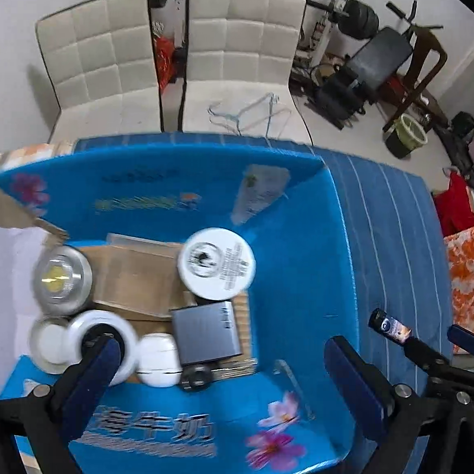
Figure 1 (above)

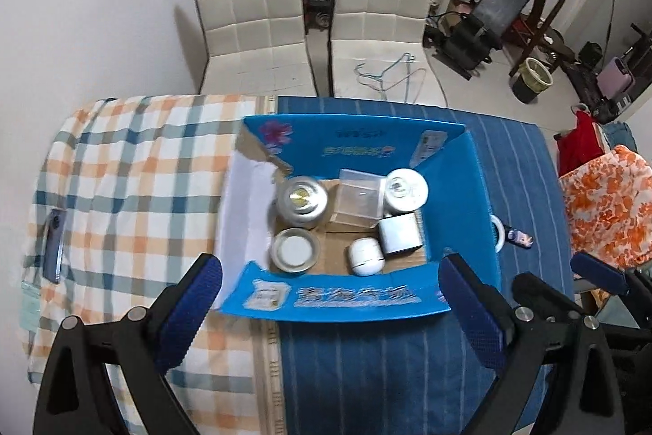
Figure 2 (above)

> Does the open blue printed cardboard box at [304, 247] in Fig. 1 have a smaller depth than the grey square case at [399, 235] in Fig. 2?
yes
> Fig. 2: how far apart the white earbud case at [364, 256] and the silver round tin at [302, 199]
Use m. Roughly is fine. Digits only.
0.12
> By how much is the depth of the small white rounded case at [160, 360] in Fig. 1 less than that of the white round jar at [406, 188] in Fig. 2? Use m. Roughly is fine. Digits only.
0.17
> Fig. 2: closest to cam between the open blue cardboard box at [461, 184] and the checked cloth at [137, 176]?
open blue cardboard box
